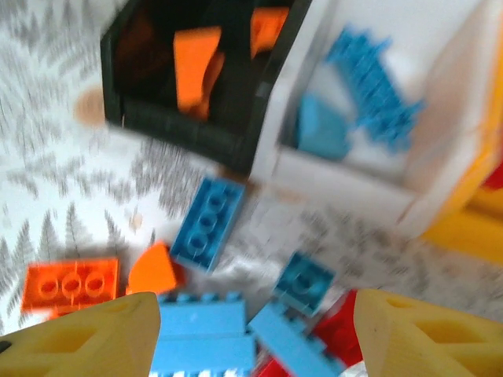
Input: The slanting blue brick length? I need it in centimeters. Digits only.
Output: 6.5
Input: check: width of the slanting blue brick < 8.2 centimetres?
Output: Yep
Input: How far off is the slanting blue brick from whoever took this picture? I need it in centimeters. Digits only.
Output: 21.9
